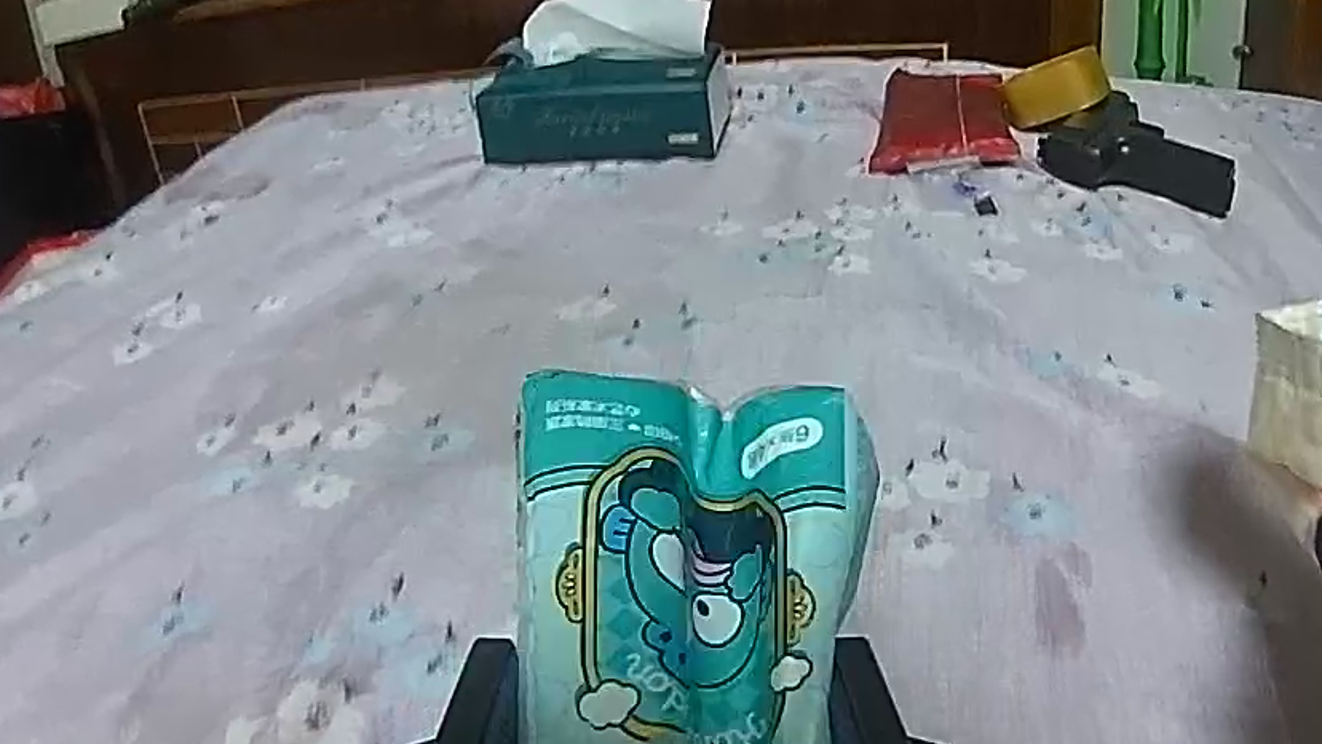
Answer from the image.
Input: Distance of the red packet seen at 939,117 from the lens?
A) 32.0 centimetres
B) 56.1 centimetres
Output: B
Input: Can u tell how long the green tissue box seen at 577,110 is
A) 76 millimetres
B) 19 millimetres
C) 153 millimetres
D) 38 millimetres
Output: C
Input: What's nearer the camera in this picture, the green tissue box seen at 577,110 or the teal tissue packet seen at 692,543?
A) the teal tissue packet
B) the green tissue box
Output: A
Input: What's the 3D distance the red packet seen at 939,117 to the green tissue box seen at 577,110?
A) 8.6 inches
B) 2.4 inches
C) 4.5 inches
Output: A
